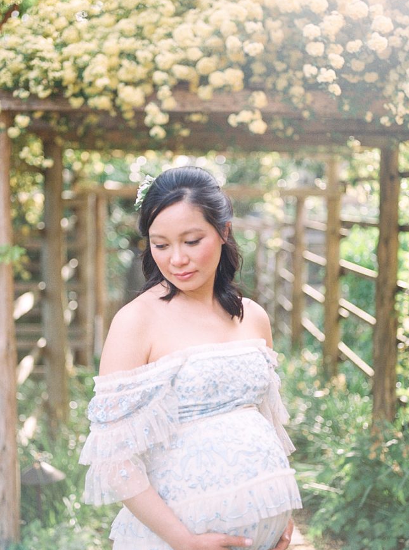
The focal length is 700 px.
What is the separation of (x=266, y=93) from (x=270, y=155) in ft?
12.3

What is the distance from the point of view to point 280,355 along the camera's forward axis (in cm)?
763

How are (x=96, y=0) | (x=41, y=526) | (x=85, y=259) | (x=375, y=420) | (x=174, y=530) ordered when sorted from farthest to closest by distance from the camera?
(x=85, y=259)
(x=375, y=420)
(x=41, y=526)
(x=96, y=0)
(x=174, y=530)

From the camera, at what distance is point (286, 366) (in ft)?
23.2

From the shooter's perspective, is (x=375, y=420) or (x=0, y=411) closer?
(x=0, y=411)

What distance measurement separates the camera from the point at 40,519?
12.4 feet

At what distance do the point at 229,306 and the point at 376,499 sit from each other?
2325 millimetres

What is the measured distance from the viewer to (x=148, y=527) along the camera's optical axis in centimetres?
175

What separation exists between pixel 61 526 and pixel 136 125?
219 cm

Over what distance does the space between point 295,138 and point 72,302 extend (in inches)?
155

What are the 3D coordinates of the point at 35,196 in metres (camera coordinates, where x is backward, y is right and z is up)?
(-6.42, -1.57, 0.72)

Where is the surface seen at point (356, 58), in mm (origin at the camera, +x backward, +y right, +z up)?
(-2851, 620, 883)

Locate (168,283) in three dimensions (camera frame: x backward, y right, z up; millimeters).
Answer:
(-1879, -96, -24)

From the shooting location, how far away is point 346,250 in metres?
7.24

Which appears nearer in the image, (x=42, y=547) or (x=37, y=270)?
(x=42, y=547)

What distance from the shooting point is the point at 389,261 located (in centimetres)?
446

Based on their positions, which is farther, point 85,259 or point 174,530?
point 85,259

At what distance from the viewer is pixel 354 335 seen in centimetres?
695

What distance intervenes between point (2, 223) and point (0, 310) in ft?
1.39

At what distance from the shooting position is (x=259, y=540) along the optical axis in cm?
178

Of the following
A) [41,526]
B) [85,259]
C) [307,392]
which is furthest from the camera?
[85,259]

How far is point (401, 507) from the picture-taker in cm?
361

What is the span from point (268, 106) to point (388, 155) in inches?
63.4
